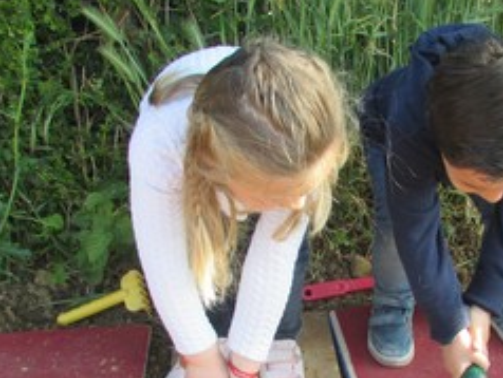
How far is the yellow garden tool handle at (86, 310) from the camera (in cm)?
253.9
